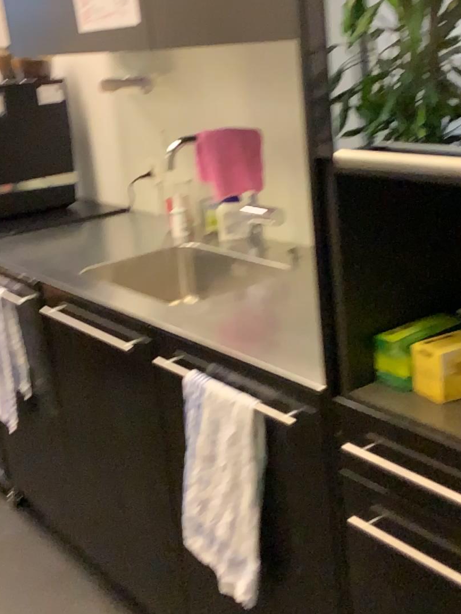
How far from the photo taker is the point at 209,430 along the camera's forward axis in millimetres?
1732

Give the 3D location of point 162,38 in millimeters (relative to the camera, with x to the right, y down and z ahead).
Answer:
(-155, -611, 2032)

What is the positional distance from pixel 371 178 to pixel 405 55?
0.23 meters

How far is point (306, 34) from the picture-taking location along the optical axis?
1.62 meters

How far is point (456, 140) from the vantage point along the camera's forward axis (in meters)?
1.10

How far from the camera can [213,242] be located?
2.57 meters

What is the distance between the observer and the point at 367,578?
1522mm

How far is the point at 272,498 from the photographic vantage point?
1707 mm

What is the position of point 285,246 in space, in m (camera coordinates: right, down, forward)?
(0.14, -0.16, 2.32)

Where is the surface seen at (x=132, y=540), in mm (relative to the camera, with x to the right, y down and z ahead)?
(-249, 594, 2346)

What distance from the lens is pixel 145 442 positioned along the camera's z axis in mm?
2110

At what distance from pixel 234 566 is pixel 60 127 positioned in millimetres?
1766

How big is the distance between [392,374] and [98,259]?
1.24 metres

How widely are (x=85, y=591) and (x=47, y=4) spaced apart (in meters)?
1.61

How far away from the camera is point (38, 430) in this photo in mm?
2730

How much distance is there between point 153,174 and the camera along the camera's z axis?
298cm
